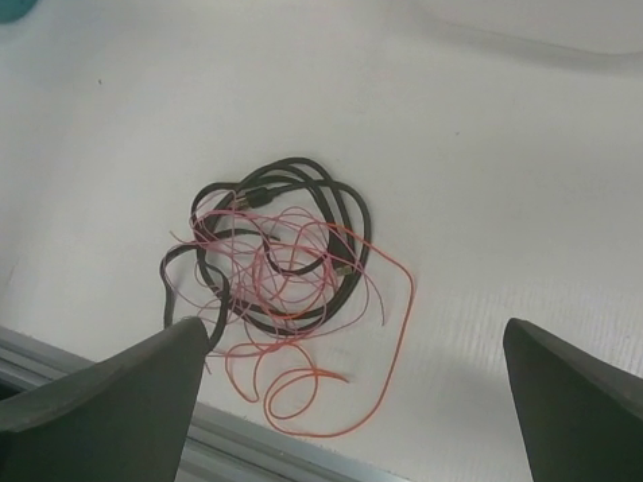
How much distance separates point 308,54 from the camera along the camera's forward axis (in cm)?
47.4

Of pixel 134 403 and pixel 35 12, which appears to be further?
pixel 35 12

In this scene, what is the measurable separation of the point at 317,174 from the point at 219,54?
6.60 inches

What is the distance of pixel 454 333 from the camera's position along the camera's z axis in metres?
0.372

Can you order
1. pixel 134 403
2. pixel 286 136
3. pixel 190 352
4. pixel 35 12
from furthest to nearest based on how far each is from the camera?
pixel 35 12 → pixel 286 136 → pixel 190 352 → pixel 134 403

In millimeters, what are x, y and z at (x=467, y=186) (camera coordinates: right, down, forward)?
(110, -41, 392)

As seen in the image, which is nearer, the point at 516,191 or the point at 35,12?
the point at 516,191

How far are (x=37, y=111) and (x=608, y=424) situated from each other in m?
0.651

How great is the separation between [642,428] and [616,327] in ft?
0.979

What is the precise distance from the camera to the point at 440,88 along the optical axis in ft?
1.370

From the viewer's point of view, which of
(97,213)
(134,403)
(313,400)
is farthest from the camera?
(97,213)

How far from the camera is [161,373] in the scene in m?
0.119

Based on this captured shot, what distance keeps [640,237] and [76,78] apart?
562 mm

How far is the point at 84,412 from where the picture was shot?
0.284ft

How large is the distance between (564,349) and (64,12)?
66.8 cm

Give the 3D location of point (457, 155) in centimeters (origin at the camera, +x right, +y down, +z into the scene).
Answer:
(10.4, -6.5, 40.0)

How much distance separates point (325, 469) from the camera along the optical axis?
0.389 m

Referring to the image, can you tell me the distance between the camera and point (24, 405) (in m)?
0.087

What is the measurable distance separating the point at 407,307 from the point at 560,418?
0.287m

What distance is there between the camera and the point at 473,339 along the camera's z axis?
0.365m

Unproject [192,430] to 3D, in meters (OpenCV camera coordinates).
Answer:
(-0.109, 0.161, 0.444)

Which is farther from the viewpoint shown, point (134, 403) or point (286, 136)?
point (286, 136)

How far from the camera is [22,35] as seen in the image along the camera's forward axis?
2.088 ft
